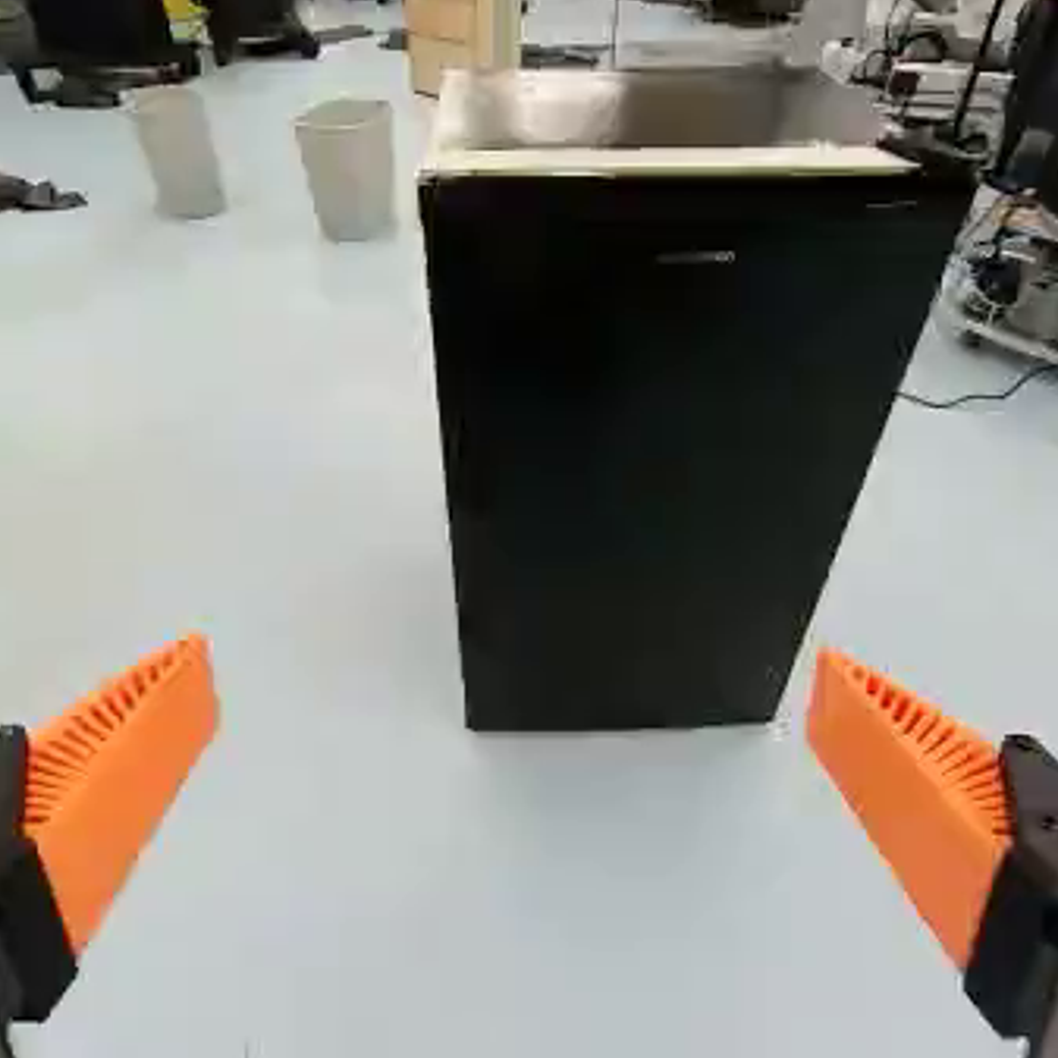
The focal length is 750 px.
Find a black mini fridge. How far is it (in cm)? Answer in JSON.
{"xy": [682, 259], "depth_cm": 64.9}
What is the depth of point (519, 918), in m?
0.90
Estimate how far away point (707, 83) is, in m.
0.89
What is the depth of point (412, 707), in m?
1.13
